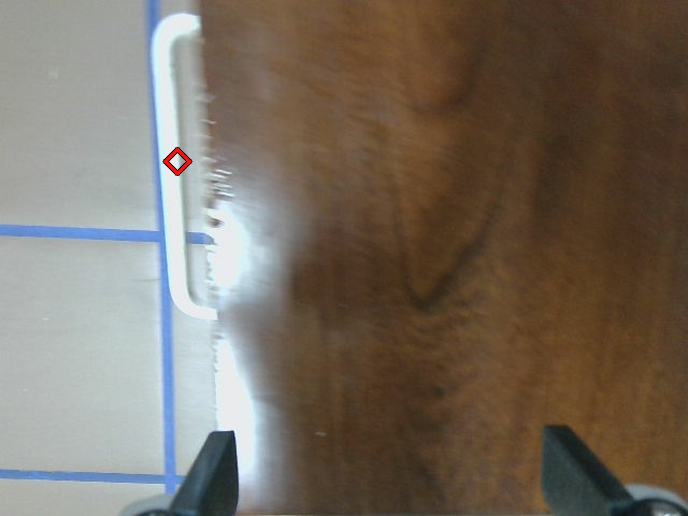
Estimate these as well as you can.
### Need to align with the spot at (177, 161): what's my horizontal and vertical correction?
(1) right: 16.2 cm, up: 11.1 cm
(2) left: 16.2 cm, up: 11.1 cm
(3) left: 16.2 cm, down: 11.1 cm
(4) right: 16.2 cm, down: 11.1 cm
(2)

